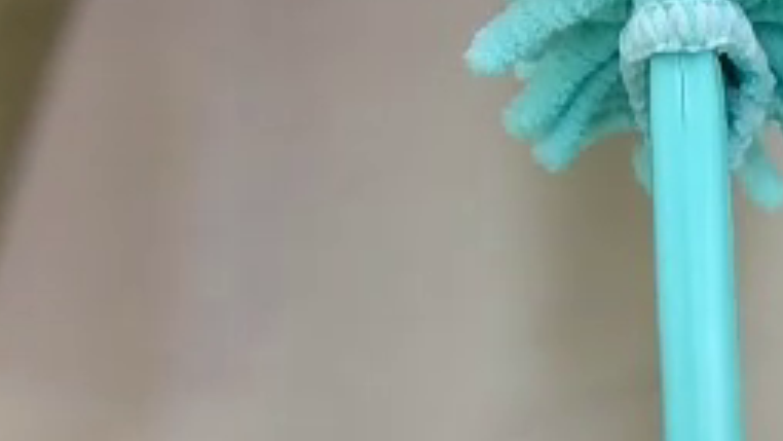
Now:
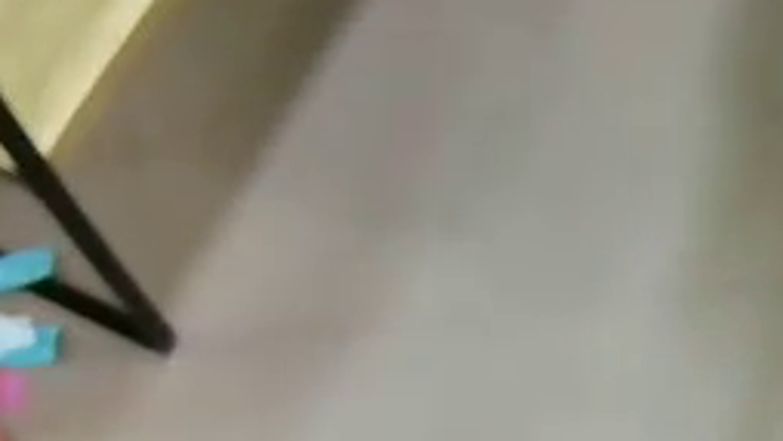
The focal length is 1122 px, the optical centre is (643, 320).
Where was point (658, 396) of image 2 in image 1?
out of view
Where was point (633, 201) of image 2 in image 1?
[434, 310]
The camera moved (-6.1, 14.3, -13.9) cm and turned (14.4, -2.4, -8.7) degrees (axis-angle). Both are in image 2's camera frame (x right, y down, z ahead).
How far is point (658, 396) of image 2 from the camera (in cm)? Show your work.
In image 1: out of view, so can't triangulate
Depth ≈ 50.0 cm
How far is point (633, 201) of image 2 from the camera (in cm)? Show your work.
In image 1: (434, 310)
Lens distortion: small
Without the rotation = (434, 310) rotated by (-14.4, 2.4, 8.7) degrees = (460, 566)
Disparity in y = 566 - 201 = 365 px
Pixels from centre = 566 - 320 = 246 px
Depth = (focal length · move down - pixels from centre · move ahead) / disparity = (1122 · 14.3 - 246 · (-13.9)) / 365 = (16044.6 - (-3419.4)) / 365 = 19464 / 365 = 53.3 cm
